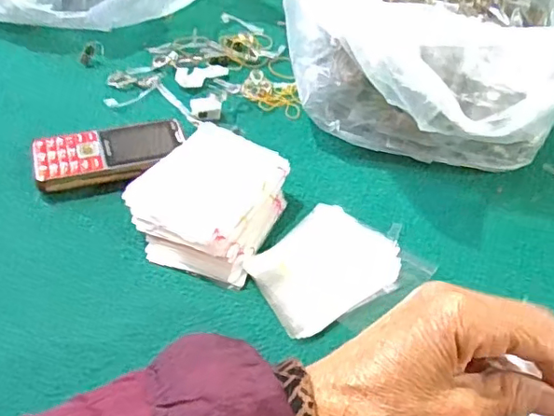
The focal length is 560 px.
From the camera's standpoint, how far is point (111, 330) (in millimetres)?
373

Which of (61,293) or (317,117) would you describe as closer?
(61,293)

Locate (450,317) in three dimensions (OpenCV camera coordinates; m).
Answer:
(0.075, 0.047, 0.241)

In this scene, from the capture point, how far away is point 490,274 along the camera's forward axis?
0.421 metres

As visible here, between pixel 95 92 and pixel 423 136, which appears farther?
pixel 95 92

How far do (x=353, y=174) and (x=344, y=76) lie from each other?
85mm

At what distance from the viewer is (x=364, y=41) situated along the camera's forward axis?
440mm

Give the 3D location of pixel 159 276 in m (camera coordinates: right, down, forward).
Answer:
(-0.085, 0.050, 0.407)

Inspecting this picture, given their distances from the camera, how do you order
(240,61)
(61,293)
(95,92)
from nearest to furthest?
(61,293)
(95,92)
(240,61)

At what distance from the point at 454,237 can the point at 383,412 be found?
0.240 metres

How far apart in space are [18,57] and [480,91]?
464 millimetres

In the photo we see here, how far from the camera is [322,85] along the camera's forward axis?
488 mm

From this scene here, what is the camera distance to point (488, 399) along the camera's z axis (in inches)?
9.64

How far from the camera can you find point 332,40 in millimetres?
469

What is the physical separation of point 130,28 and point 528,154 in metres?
0.442

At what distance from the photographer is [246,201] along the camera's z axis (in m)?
0.421

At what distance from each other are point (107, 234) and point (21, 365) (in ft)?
0.379

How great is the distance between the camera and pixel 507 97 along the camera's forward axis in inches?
18.19

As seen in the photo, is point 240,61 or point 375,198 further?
point 240,61

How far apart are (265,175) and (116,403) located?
0.221 m

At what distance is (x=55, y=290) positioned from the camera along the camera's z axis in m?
0.392

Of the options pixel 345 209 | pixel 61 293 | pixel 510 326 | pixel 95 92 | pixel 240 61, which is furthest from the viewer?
pixel 240 61

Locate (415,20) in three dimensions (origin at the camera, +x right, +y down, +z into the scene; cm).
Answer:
(11.6, -15.7, 47.0)
